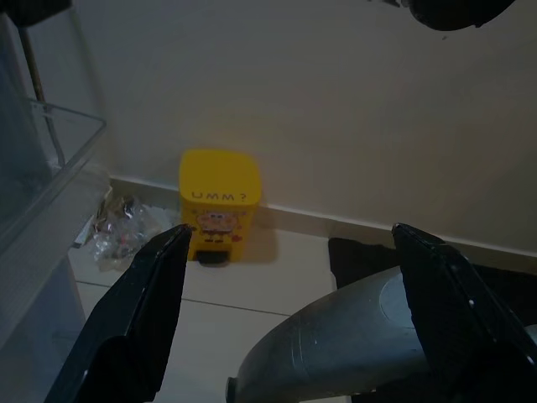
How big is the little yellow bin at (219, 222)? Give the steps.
True size ≈ 34.0 cm
Opposite edges: (219, 150), (219, 262)
Size in pixels = 262 - 150 = 112 px
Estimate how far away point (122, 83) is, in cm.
91.0
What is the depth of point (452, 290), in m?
0.07
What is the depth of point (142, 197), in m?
1.14
